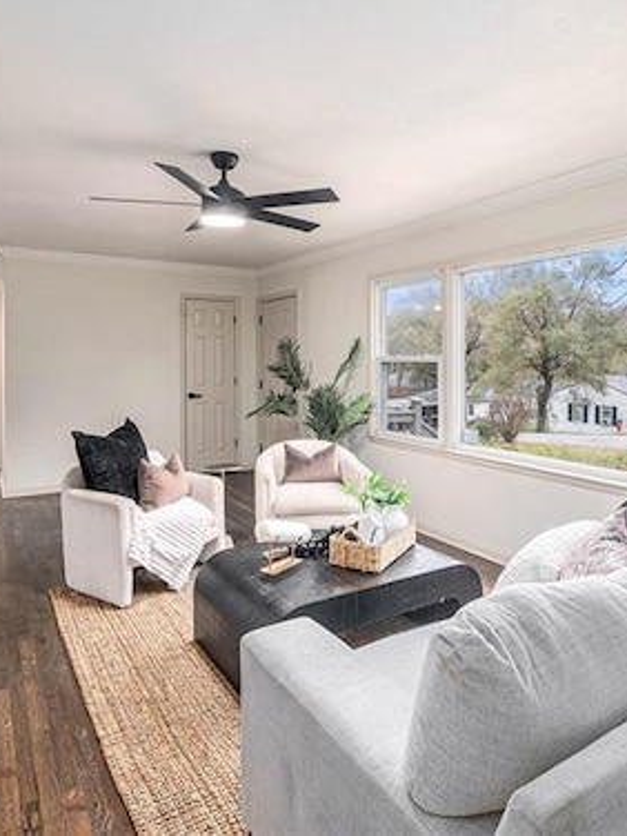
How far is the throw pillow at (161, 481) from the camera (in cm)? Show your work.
Edges: (147, 459), (147, 510)
Actual size ~ 29.4 cm
Size in the image = 510 - 459 = 51 px
Focal length ~ 600 px
Depth = focal length * actual size / size in the image = 600 * 29.4 / 51 = 345.9 cm
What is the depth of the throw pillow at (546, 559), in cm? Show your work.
Edges: (491, 589), (600, 521)
Actual size ~ 44.1 cm
Size in the image = sqrt((600 - 491)**2 + (589 - 521)**2) = 128 px
Depth = focal length * actual size / size in the image = 600 * 44.1 / 128 = 206.7 cm
